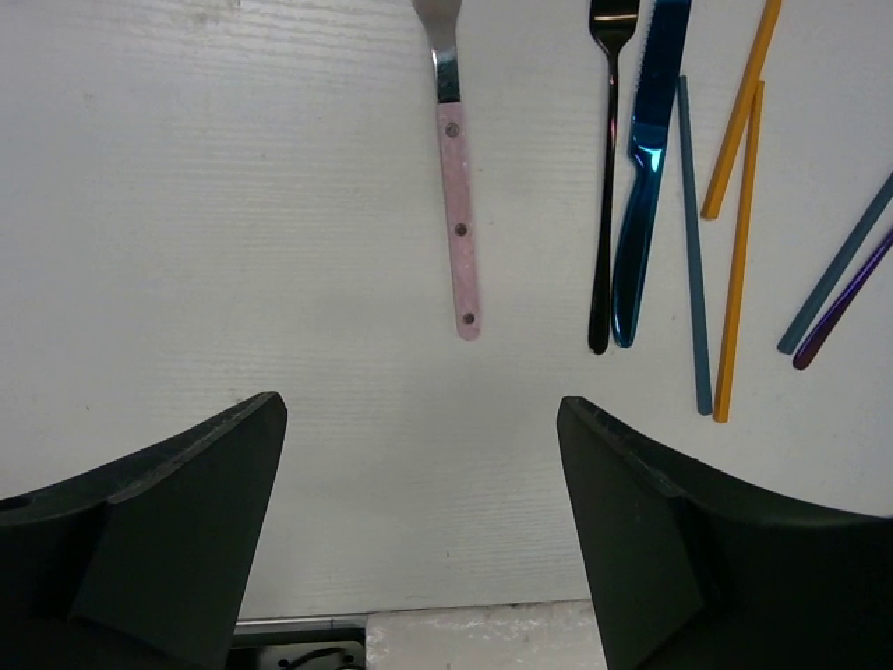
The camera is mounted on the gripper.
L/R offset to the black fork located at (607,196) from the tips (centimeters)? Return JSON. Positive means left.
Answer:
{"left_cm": -8.9}
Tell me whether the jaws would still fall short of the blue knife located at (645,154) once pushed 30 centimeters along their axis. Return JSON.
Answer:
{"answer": false}
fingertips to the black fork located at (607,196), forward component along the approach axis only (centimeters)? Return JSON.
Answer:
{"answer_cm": 15.2}
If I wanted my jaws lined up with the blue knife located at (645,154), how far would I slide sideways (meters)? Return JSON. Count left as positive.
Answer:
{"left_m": -0.107}
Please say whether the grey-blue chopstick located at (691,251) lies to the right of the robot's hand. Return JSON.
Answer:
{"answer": true}
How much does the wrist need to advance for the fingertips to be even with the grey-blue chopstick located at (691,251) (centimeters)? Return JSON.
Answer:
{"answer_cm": 14.2}
